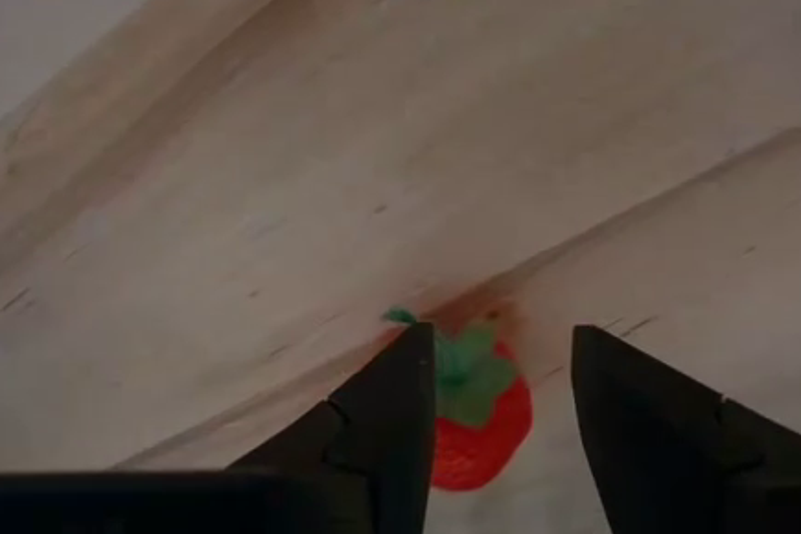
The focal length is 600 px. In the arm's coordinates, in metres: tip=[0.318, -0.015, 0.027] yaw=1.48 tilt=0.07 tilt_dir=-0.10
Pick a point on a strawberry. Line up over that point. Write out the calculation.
Strawberry: at (485, 396)
Spot straight below the gripper: (491, 263)
Offset right in the image ≈ -0.003 m
Offset up in the image ≈ -0.019 m
Image right, in the arm's axes = (cos(yaw), sin(yaw)) = (cos(1.48), sin(1.48)) = (0.091, 0.996)
Image up, in the arm's axes = (-sin(yaw), cos(yaw)) = (-0.996, 0.091)
Move = offset right × image right + offset up × image up = -0.003 × (0.091, 0.996) + (-0.019) × (-0.996, 0.091) = (0.019, -0.005) m
Target = tip + move = (0.318, -0.015) + (0.019, -0.005) = (0.337, -0.020) m
Length of the move = √(0.019² + (-0.005)²) = 0.01965 m
Already lined up (within 0.02 m)? 0.01965 < 0.02, so yes
